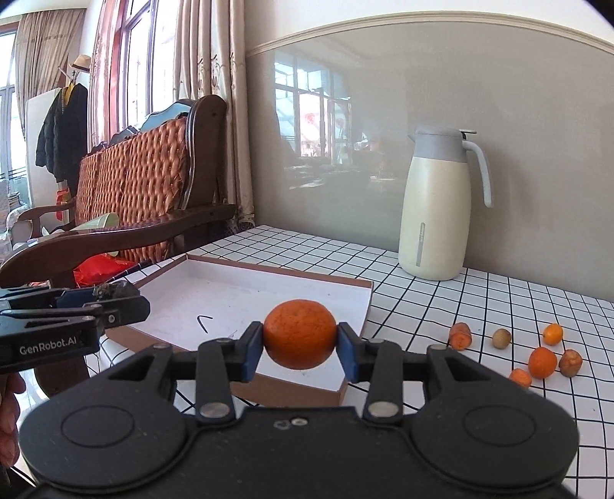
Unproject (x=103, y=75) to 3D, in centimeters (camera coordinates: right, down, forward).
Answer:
(-139.3, -132.0, 133.9)

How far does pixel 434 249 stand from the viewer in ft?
1.501

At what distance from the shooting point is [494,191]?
0.472 metres

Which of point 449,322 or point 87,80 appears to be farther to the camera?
point 87,80

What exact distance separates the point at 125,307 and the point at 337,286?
295 millimetres

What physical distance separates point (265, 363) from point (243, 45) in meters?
0.852

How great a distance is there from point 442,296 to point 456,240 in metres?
0.102

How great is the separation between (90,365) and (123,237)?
1.153ft

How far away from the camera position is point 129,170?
0.979m

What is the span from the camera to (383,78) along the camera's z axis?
0.530 metres

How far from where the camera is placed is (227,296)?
0.441 m

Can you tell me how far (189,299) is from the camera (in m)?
0.433

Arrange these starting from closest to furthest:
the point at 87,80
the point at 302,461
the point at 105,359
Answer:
the point at 302,461 < the point at 105,359 < the point at 87,80

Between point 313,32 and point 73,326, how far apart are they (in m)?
0.797

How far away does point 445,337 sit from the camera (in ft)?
1.087

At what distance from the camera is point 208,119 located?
0.719 metres

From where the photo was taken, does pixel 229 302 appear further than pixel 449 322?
Yes

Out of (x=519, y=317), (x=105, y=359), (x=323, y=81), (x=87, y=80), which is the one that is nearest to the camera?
(x=105, y=359)

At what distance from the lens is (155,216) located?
79.6cm

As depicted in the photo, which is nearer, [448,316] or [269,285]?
[448,316]

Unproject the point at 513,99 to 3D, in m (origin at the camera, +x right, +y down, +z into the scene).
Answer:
(0.422, -0.321, 0.380)

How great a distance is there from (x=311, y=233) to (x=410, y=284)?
36.6 cm

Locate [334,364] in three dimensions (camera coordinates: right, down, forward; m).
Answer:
(0.037, 0.113, 0.302)
